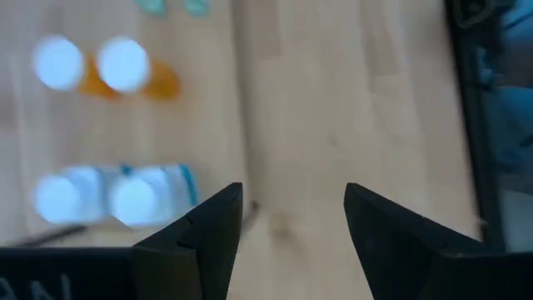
If I poke the white bottle at pixel (152, 198) on its right side, will it slide toward the centre of the photo?

no

If a scanner swept across the photo starting from its left edge, which would it reach first, the white cap at pixel (58, 57) or the white bottle at pixel (152, 198)?

the white cap

In the camera view, which side of the white cap at pixel (58, 57), right or left, faces toward the gripper?

right

